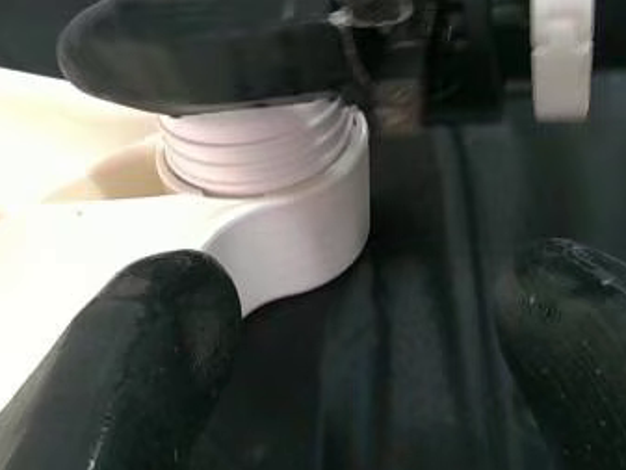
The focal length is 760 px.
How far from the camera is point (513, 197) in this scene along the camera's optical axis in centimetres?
24.0

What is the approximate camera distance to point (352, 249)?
0.214 metres

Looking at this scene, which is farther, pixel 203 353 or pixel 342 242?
pixel 342 242

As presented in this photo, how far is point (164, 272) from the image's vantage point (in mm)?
88

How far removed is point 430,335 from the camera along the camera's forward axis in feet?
0.678

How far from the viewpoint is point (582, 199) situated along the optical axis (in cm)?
23.6

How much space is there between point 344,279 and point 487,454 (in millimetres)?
68

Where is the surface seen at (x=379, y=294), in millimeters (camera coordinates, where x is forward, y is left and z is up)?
(219, -19, -18)

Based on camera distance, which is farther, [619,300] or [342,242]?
[342,242]

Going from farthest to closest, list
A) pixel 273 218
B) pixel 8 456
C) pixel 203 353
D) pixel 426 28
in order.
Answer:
pixel 273 218 > pixel 426 28 > pixel 203 353 > pixel 8 456

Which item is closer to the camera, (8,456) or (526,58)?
(8,456)

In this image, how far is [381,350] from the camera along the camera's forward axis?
0.673ft

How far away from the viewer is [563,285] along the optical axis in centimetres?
8.2

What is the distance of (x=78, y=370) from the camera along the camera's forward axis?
6.5 cm

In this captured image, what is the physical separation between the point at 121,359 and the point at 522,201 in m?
0.192

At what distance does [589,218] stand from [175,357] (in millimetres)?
186

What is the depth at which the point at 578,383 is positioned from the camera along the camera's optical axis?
0.244 feet

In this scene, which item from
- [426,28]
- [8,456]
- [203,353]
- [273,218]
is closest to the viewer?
[8,456]

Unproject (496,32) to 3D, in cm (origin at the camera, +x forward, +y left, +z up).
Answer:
(13.0, -3.2, 3.5)

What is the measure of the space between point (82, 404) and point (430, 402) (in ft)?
0.461

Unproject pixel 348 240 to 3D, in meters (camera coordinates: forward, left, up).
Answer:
(0.209, -0.009, -0.002)

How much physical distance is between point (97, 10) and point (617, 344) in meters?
0.122

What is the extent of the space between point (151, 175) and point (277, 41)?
0.086 metres
